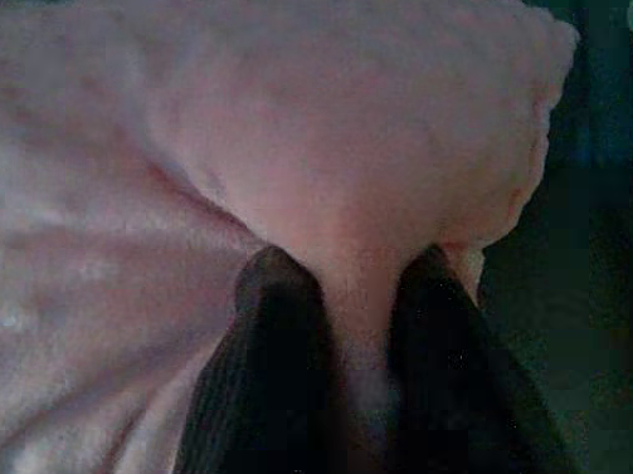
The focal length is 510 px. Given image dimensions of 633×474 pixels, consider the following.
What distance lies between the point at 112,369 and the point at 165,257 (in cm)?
2.3

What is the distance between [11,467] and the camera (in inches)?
3.78

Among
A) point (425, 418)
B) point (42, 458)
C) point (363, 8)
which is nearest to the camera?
point (425, 418)

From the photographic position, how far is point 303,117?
0.083 meters

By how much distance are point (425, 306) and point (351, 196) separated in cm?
1.8

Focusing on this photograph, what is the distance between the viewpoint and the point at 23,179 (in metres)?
0.110

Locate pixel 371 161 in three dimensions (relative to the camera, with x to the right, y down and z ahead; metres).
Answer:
(0.008, -0.011, 0.074)

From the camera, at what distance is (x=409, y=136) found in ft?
0.266

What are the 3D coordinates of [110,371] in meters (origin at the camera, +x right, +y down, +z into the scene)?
(-0.039, 0.026, 0.095)

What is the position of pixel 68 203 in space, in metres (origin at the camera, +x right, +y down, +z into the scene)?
(-0.053, -0.007, 0.107)

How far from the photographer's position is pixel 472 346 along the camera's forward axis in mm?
65

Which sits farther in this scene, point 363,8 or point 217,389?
point 363,8

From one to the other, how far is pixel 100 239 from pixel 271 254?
0.154ft

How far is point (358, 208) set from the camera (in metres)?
0.070

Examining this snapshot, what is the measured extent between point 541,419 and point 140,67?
0.114 metres

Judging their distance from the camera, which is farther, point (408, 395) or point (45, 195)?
point (45, 195)

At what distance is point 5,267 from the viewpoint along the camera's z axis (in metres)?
0.104

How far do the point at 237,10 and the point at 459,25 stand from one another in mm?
68

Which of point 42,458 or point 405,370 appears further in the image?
point 42,458

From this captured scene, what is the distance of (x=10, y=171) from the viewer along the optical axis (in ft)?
0.365

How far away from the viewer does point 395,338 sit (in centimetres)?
6.9

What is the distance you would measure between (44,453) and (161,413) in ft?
0.077

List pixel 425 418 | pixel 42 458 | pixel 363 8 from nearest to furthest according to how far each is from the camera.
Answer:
pixel 425 418, pixel 42 458, pixel 363 8
